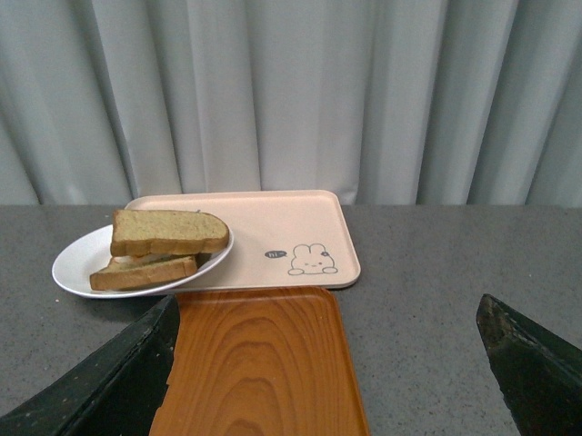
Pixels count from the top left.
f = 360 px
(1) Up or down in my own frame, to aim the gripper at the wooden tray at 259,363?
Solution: It's down.
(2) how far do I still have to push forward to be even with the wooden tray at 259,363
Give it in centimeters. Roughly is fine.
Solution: 17cm more.
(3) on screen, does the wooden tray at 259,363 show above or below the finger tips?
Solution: In the picture, the wooden tray at 259,363 is below the finger tips.
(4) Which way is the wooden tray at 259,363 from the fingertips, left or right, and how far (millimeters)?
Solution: Maybe 41mm left.
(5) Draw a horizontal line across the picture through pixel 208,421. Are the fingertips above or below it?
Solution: In the picture, the fingertips are above pixel 208,421.
